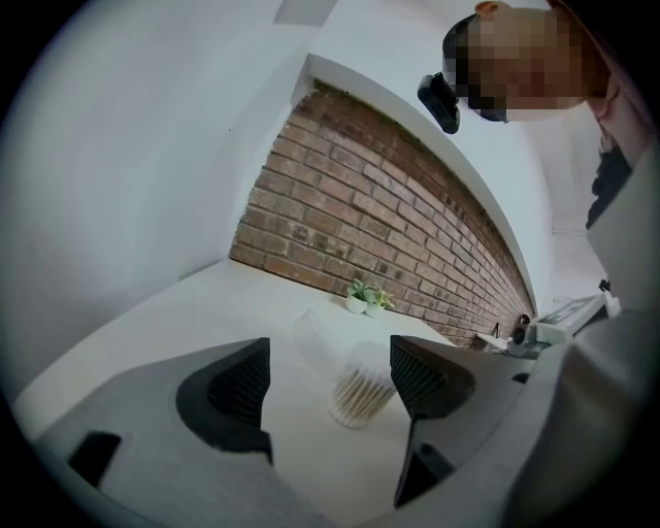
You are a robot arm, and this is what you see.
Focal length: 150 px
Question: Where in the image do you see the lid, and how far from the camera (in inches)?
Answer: [312, 332], 10.4 in

